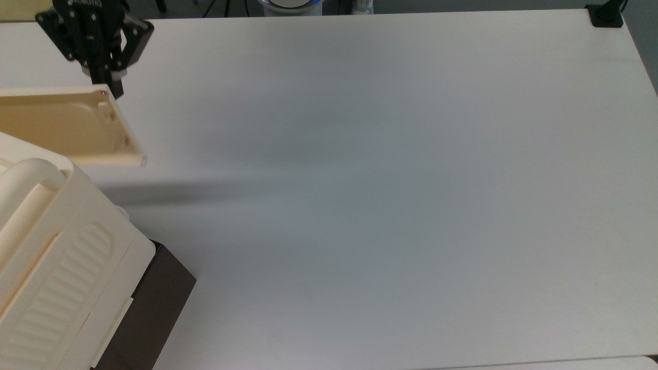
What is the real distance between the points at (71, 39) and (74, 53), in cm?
2.5
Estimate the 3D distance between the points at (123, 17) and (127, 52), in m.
0.037
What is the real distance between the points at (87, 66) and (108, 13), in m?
0.077
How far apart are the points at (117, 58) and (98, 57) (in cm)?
4.2
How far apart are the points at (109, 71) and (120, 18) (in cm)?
6.7
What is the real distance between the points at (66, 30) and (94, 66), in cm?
4.9
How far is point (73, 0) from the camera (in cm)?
49.2
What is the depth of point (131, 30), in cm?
49.7
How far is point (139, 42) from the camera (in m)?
0.511
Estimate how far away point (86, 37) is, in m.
0.516
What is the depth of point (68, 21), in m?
0.498
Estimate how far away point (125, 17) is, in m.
0.498
